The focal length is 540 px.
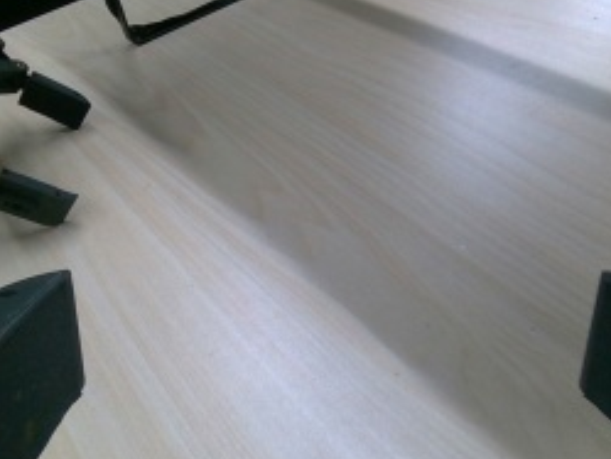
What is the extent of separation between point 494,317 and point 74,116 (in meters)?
0.267

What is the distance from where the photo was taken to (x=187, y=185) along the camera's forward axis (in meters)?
0.285

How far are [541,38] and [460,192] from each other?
154 mm

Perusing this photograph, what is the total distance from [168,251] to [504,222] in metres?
0.156

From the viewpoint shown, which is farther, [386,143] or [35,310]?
[386,143]

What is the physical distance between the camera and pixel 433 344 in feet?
0.673

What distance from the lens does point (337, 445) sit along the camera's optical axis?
18.1cm

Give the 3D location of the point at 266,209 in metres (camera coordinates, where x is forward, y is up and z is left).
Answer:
(0.265, 0.009, 0.020)

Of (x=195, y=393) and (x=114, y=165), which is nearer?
(x=195, y=393)

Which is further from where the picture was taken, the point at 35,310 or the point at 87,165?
the point at 87,165

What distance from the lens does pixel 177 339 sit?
0.218 meters

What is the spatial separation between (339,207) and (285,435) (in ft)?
0.380

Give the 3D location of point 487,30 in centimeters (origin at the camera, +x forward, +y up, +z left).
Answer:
(36.1, 13.0, -11.9)

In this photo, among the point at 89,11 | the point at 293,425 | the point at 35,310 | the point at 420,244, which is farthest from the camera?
the point at 89,11

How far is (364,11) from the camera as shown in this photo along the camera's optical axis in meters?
0.398

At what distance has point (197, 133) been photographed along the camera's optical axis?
316mm

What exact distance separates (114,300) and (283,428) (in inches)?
3.93

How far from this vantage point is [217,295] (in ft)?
0.761

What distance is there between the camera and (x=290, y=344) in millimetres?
211

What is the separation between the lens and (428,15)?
384mm

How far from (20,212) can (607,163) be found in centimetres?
28.6

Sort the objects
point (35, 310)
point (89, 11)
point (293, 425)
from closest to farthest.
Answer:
point (35, 310), point (293, 425), point (89, 11)

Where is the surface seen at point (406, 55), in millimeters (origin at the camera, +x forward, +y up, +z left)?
(352, 112, -64)
